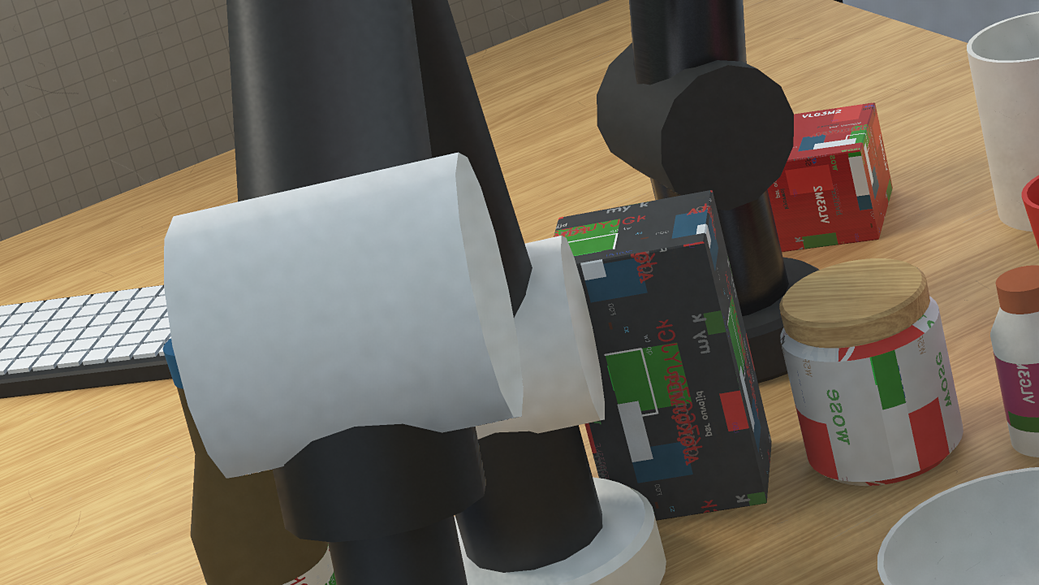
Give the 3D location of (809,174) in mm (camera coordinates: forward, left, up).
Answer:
(1696, -182, 74)

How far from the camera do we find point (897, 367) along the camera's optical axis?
1388 mm

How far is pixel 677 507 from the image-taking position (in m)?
1.440

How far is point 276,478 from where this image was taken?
3.108 feet

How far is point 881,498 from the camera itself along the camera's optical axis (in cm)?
140.7

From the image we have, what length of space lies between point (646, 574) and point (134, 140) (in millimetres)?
900

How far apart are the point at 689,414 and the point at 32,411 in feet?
1.830

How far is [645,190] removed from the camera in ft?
6.164

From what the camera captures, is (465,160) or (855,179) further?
(855,179)

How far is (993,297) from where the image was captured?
1.590 m

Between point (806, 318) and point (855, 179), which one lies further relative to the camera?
point (855, 179)

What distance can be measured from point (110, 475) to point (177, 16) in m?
0.567

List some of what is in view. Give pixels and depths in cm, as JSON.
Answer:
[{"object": "jar", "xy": [869, 372], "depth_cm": 138.7}]

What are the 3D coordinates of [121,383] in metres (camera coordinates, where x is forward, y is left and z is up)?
(1.793, 0.265, -0.061)

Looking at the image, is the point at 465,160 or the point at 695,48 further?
the point at 695,48

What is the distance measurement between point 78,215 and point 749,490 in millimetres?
855

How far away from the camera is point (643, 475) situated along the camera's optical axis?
1.434 metres

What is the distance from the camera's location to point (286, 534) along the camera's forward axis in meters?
1.230
